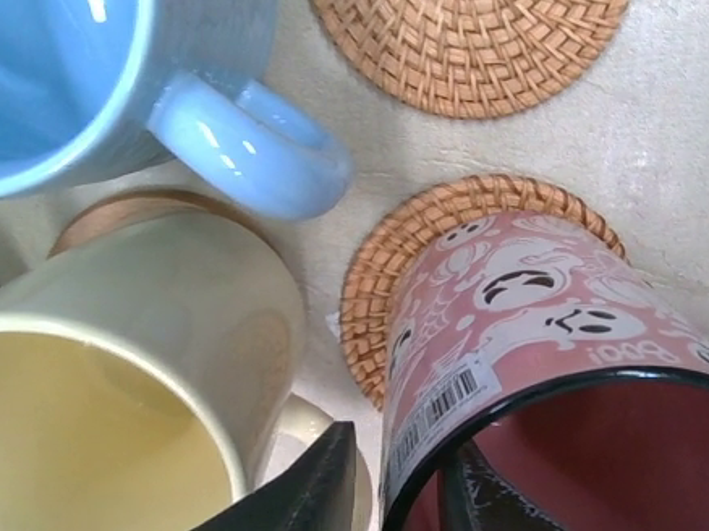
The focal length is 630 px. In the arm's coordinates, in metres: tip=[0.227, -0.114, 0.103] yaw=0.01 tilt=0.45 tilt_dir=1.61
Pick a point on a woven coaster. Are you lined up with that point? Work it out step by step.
Woven coaster: at (473, 28)
Where the gripper would land: (397, 438)
Error right in the image ≈ 0.020 m
Error up in the image ≈ 0.094 m
Image right, in the arm's axes = (cos(yaw), sin(yaw)) = (cos(0.01), sin(0.01)) = (1.000, 0.010)
Image up, in the arm's axes = (-sin(yaw), cos(yaw)) = (-0.010, 1.000)
Move = error right × image right + error up × image up = 0.020 × (1.000, 0.010) + 0.094 × (-0.010, 1.000) = (0.019, 0.094) m
Goal = tip + move = (0.227, -0.114) + (0.019, 0.094) = (0.246, -0.020) m
Length of the move = √(0.019² + 0.094²) = 0.096 m
Lined up (within 0.02 m)? 0.096 ≥ 0.02, so no
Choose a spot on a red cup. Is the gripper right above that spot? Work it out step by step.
Red cup: at (533, 347)
Where the gripper would land: (397, 438)
Error right in the image ≈ 0.026 m
Error up in the image ≈ 0.032 m
Image right, in the arm's axes = (cos(yaw), sin(yaw)) = (cos(0.01), sin(0.01)) = (1.000, 0.010)
Image up, in the arm's axes = (-sin(yaw), cos(yaw)) = (-0.010, 1.000)
Move = error right × image right + error up × image up = 0.026 × (1.000, 0.010) + 0.032 × (-0.010, 1.000) = (0.026, 0.032) m
Goal = tip + move = (0.227, -0.114) + (0.026, 0.032) = (0.253, -0.082) m
Length of the move = √(0.026² + 0.032²) = 0.041 m
Lined up (within 0.02 m)? 0.041 ≥ 0.02, so no
